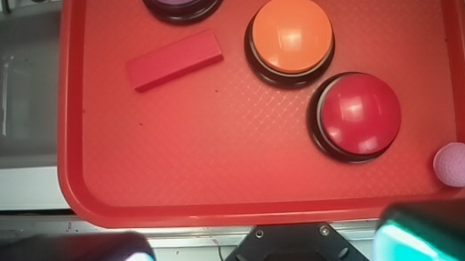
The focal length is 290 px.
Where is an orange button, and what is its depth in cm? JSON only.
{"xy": [291, 35], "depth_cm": 26.9}
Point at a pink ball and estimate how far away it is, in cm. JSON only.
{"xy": [458, 164], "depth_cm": 25.8}
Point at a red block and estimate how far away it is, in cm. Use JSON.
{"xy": [173, 60], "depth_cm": 28.7}
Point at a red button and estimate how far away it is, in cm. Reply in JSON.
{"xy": [359, 115], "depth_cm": 26.1}
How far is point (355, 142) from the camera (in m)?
0.26
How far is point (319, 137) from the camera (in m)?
0.28
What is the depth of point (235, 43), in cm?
30.2
